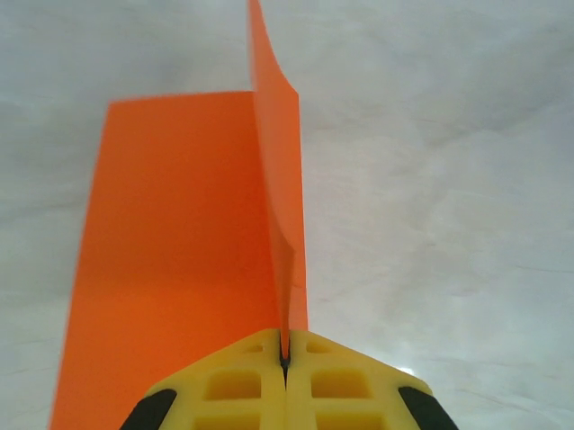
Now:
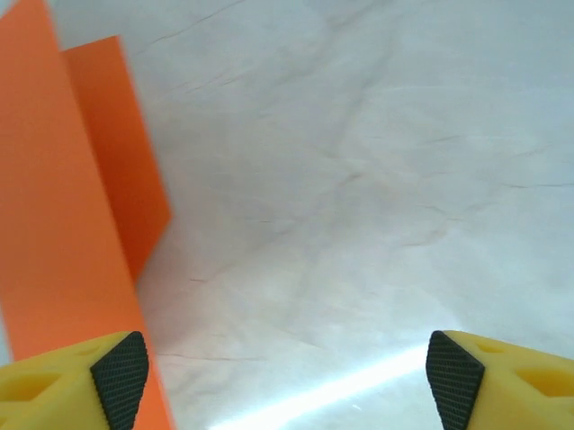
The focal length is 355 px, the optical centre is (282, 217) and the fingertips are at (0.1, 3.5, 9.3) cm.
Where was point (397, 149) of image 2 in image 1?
[456, 231]
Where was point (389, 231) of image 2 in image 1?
[444, 284]
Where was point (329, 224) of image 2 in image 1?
[410, 273]
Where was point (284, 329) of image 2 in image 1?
[371, 340]
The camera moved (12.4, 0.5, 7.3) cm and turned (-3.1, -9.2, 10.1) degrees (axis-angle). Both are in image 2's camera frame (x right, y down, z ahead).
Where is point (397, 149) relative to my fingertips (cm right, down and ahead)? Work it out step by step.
Same point in image 1: (456, 231)
Lens distortion: small
With the camera's turn undone = (456, 231) rotated by (3.1, 9.2, -10.1) degrees = (532, 173)
Disparity in x = 532 − 397 = 135 px
Pixels from centre = 532 − 282 = 250 px
Depth = (focal length × move right − pixels from centre × move ahead) ÷ disparity = (355 × 12.4 − 250 × 7.3) ÷ 135 = (4402 − 1825) ÷ 135 = 2577 ÷ 135 = 19.1 cm
Right of the camera = (x − centre x) × depth ÷ focal length = (397 − 282) × 19.1 ÷ 355 = 6.2 cm
Down from the camera = (y − centre y) × depth ÷ focal length = (149 − 217) × 19.1 ÷ 355 = -3.7 cm
From the fingertips = (right, down, depth) − fingertips = (6.2, -3.7, 19.1) − (0.1, 3.5, 9.3) = (6.1, -7.2, 9.8) cm
If I closed now, would that point be between the fingertips? no
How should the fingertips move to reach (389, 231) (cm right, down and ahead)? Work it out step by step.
Same point in image 1: (444, 284)
Lens distortion: small
With the camera's turn undone = (444, 284) rotated by (3.1, 9.2, -10.1) degrees = (526, 233)
Disparity in x = 526 − 389 = 137 px
Pixels from centre = 526 − 282 = 244 px
Depth = (focal length × move right − pixels from centre × move ahead) ÷ disparity = (355 × 12.4 − 244 × 7.3) ÷ 137 = (4402 − 1781.2) ÷ 137 = 2620.8 ÷ 137 = 19.1 cm
Right of the camera = (x − centre x) × depth ÷ focal length = (389 − 282) × 19.1 ÷ 355 = 5.8 cm
Down from the camera = (y − centre y) × depth ÷ focal length = (231 − 217) × 19.1 ÷ 355 = 0.8 cm
From the fingertips = (right, down, depth) − fingertips = (5.8, 0.8, 19.1) − (0.1, 3.5, 9.3) = (5.7, -2.7, 9.8) cm
If I closed now, would that point be between the fingertips? no
